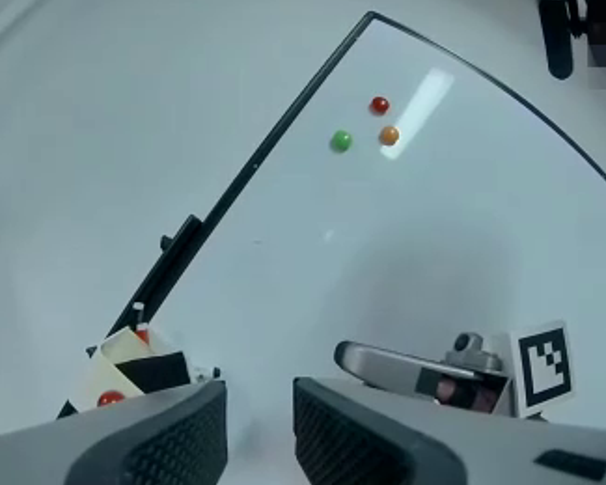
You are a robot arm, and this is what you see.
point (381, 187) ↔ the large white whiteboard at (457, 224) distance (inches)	5.3
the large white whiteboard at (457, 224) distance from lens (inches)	16.7
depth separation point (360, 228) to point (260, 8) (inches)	3.7
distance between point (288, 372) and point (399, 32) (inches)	26.5
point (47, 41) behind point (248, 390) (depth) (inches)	4.4
